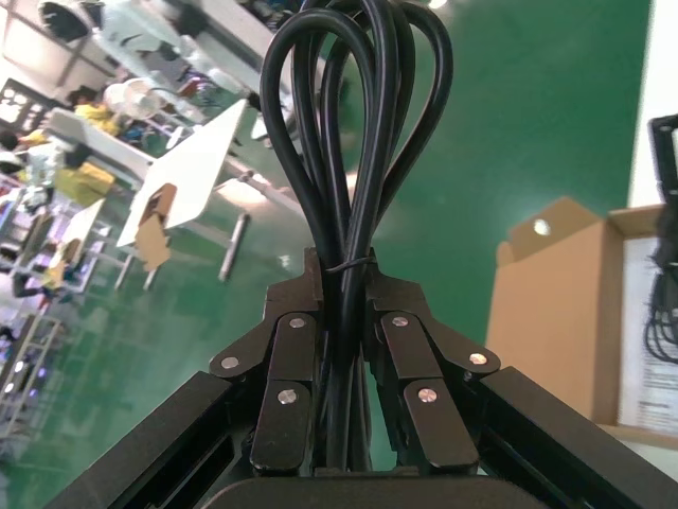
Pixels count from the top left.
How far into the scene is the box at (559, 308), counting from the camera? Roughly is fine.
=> 59cm
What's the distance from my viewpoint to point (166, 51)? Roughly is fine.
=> 210cm
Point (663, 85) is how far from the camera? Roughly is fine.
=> 60cm
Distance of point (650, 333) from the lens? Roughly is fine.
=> 51cm
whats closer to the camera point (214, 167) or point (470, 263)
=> point (470, 263)
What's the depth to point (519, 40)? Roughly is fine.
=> 183cm
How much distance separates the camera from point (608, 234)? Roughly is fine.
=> 55cm
